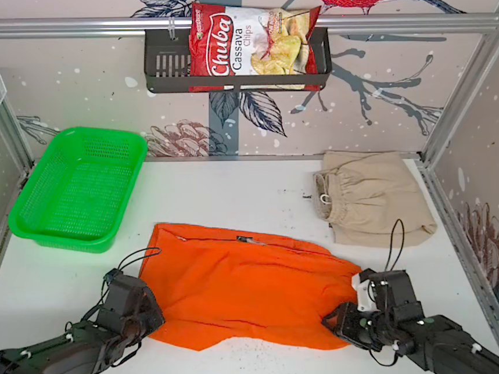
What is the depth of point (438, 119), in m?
1.169
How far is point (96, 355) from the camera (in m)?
0.625
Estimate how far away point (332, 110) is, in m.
1.165
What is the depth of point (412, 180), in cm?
115.0
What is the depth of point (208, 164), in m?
1.260
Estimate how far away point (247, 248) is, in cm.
101.9
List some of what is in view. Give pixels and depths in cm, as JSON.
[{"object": "green plastic basket", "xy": [79, 196], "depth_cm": 115.0}]
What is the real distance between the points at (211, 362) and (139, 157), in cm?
54.0
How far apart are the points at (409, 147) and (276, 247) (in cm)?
55.8
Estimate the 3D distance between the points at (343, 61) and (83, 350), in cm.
87.0
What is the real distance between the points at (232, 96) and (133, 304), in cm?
63.1
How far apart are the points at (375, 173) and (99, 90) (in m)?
0.779
